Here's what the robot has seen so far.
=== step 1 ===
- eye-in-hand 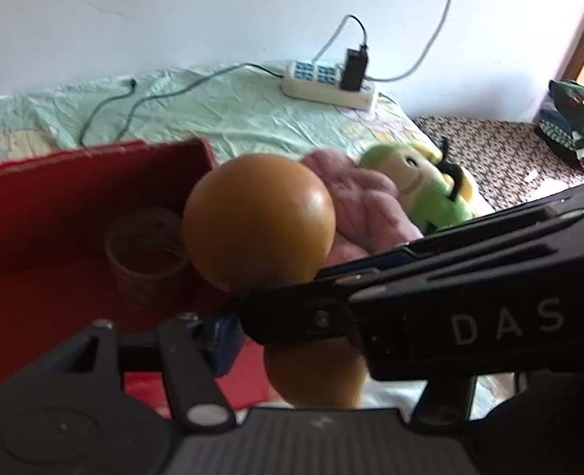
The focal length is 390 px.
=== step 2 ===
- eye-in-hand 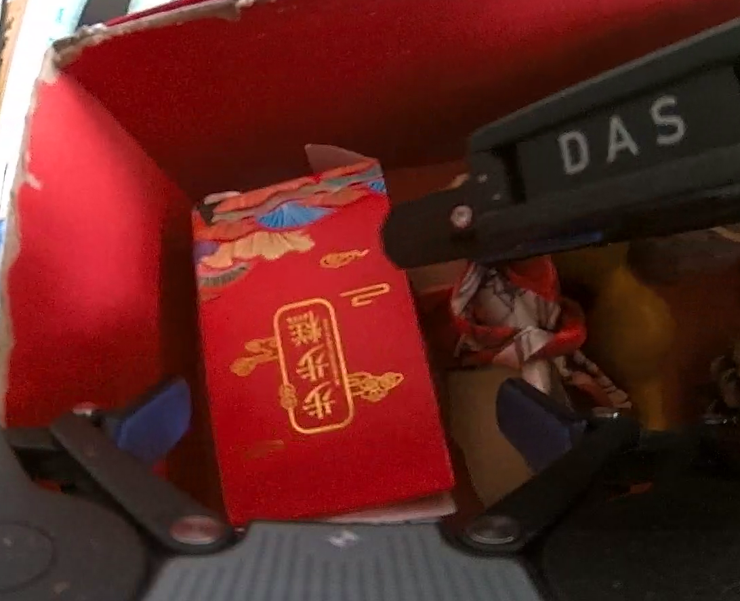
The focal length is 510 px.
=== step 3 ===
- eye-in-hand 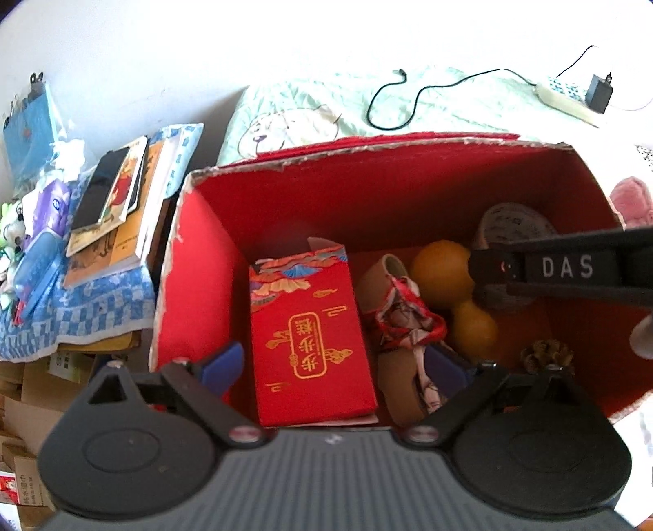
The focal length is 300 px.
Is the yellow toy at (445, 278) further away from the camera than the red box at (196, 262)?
yep
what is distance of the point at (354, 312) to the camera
approx. 19.3 cm
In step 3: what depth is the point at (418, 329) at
approx. 17.5 cm
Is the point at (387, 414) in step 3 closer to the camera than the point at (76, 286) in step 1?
yep
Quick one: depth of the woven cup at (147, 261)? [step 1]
approx. 37.2 cm
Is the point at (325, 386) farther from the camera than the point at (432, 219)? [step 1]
nope
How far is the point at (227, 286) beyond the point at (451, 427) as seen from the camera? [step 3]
approx. 13.9 cm
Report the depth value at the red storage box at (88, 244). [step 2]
approx. 13.1 cm
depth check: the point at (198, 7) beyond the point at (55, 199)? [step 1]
yep
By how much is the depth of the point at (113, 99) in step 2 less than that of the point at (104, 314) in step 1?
20.4 cm
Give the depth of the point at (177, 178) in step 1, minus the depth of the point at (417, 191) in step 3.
14.5 cm
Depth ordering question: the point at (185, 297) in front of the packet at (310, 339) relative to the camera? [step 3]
yep
